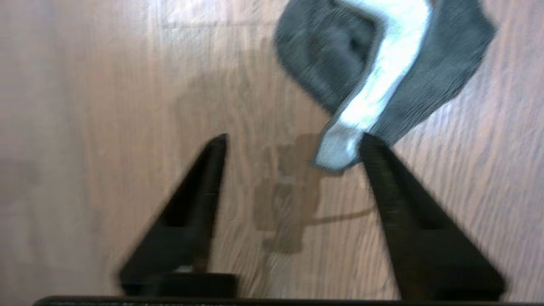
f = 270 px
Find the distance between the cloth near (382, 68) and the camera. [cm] 18.7 cm.
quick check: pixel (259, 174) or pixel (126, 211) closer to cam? Pixel (259, 174).
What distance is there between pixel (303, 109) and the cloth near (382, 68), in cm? 8.4 cm.
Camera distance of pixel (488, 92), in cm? 22.5 cm.
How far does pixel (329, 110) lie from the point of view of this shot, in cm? 24.2 cm.
